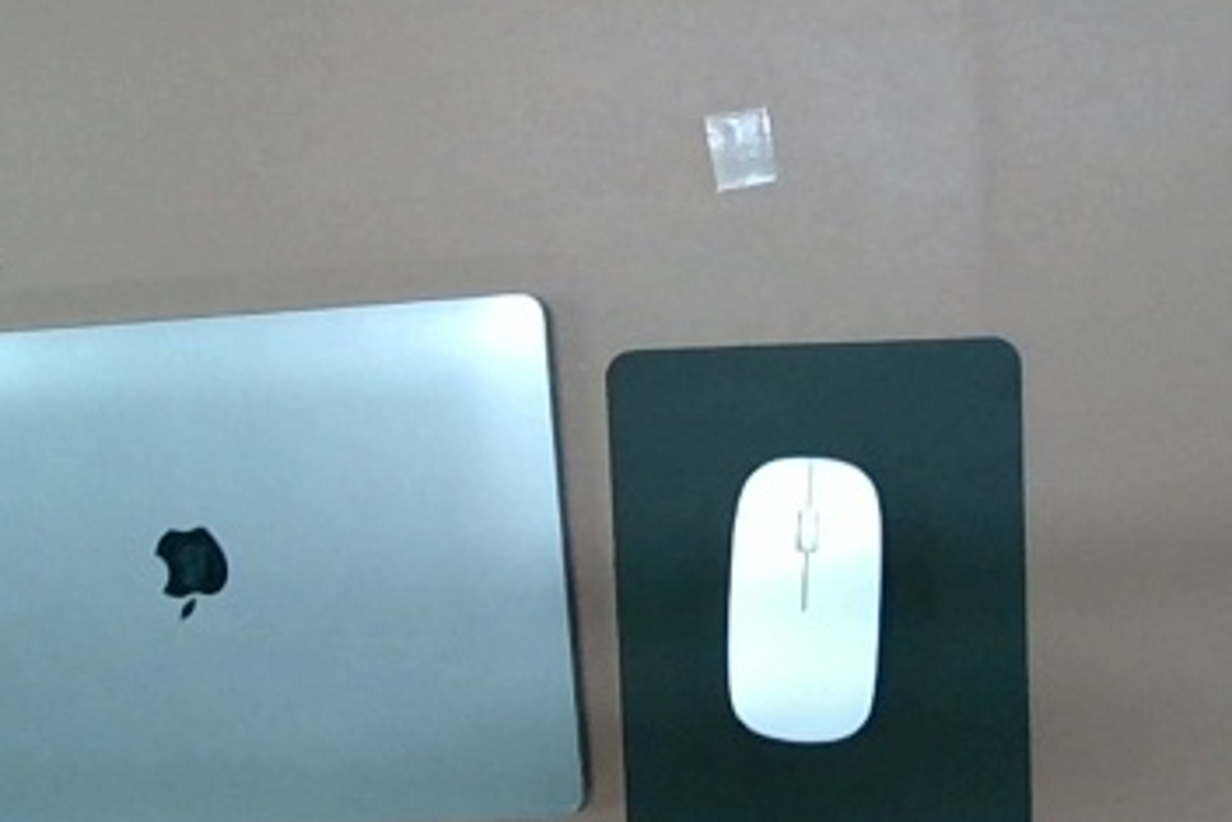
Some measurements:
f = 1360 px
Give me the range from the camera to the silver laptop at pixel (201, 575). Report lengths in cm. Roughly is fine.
55 cm
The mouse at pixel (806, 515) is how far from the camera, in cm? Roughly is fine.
52 cm
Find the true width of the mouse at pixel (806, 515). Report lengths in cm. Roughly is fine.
6 cm
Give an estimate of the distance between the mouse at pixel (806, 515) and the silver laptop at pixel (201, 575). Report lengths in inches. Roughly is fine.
10 in
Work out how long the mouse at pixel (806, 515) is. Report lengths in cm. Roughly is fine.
11 cm
